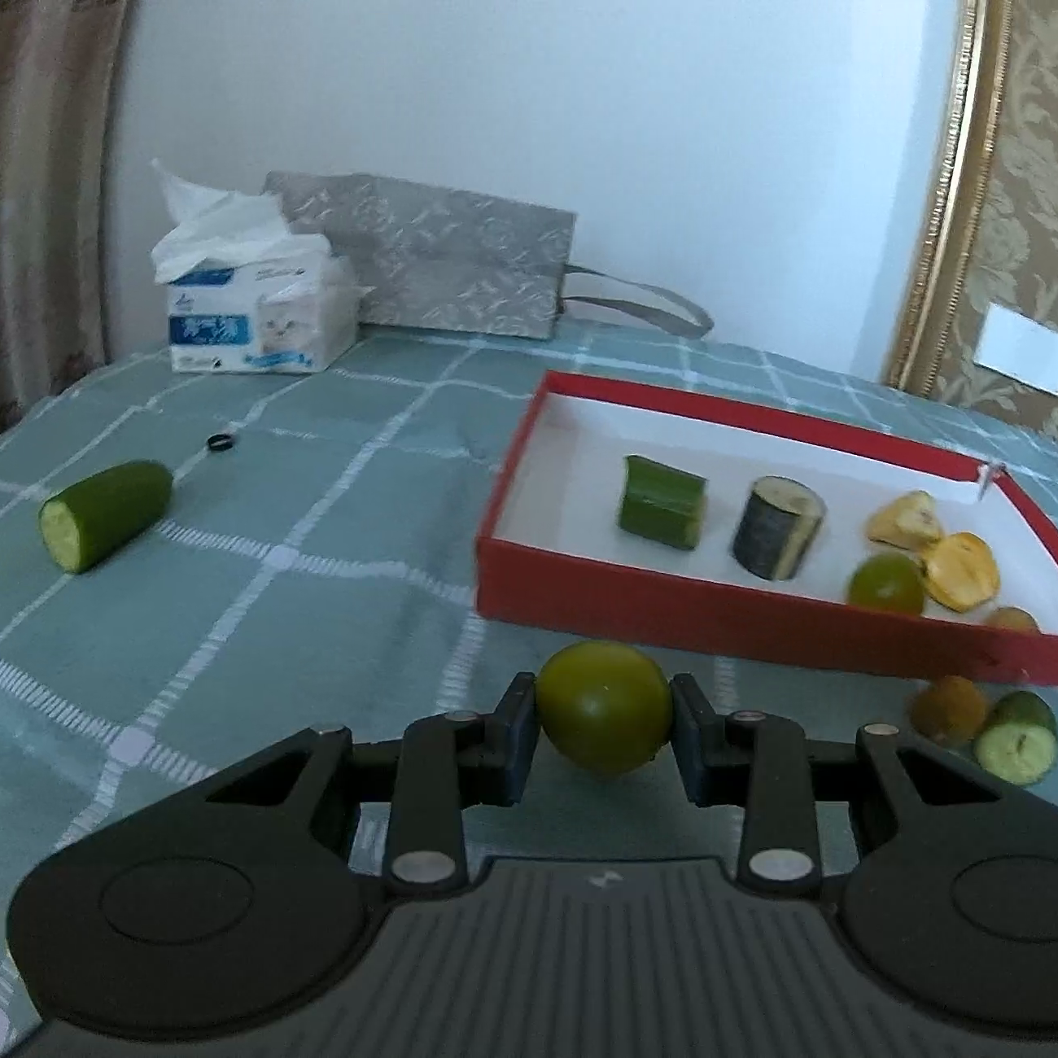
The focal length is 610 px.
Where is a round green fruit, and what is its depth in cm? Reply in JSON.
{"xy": [602, 696], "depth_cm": 13.0}
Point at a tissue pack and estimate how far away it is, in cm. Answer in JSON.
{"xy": [286, 313], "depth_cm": 36.0}
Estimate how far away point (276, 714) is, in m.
0.163
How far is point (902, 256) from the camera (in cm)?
66.8
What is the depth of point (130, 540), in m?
0.209
